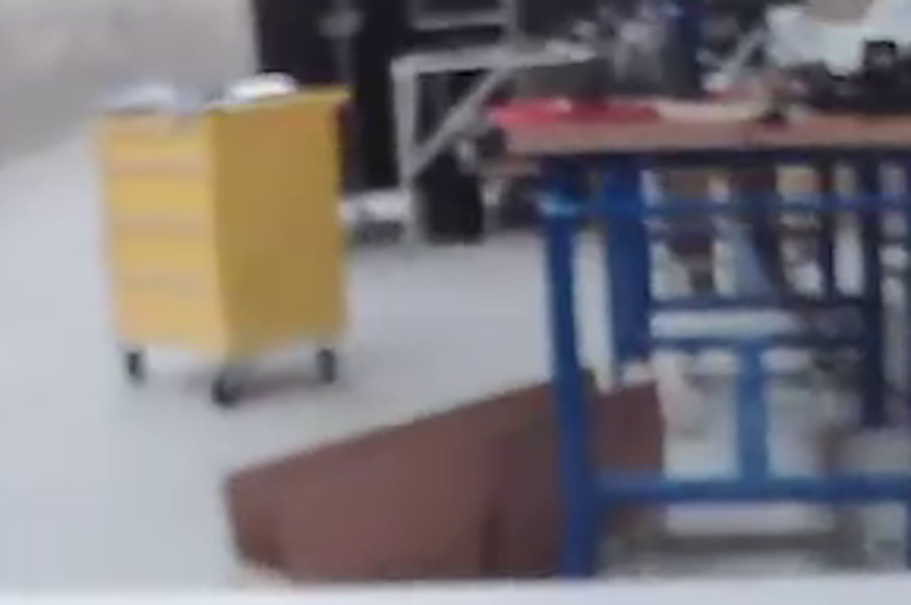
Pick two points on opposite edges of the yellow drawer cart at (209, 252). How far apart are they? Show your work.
Actual span ≈ 67.6 cm
Edges: (109, 259), (345, 243)
Span in pixels = sqrt((345 - 109)^2 + (259 - 243)^2) = 237 px
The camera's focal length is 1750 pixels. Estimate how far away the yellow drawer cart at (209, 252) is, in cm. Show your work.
Distance = focal length * actual span / span in pixels = 1750 * 67.6 / 237 = 499.2 cm
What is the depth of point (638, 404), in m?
3.359
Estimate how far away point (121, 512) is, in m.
3.965
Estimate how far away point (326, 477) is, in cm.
304.3
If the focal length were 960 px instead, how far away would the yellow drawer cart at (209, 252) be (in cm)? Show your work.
Distance = focal length * actual span / span in pixels = 960 * 67.6 / 237 = 273.8 cm
